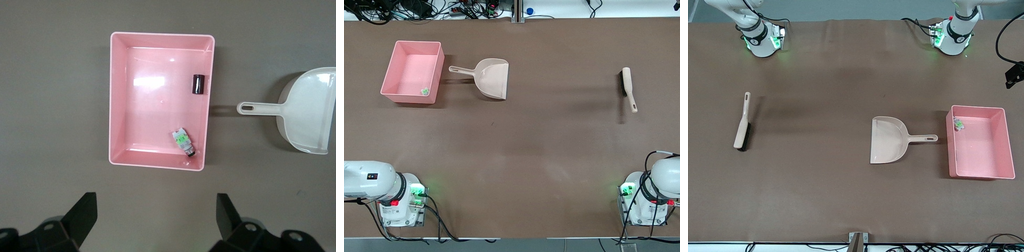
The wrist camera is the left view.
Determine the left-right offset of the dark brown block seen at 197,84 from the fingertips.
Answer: right 8.5 cm
